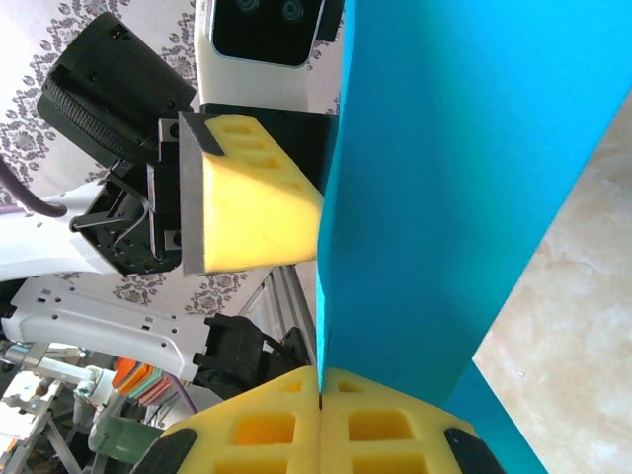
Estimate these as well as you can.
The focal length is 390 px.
depth of the surface at x=369, y=396
I need it in cm.
approx. 7.5 centimeters

I'd like to know the distance between the surface at x=166, y=207 and the surface at x=520, y=310. I need it in cm.
approx. 29.3 centimeters

camera to the surface at x=541, y=441 distance pls
I need it in cm.
approx. 26.4 centimeters

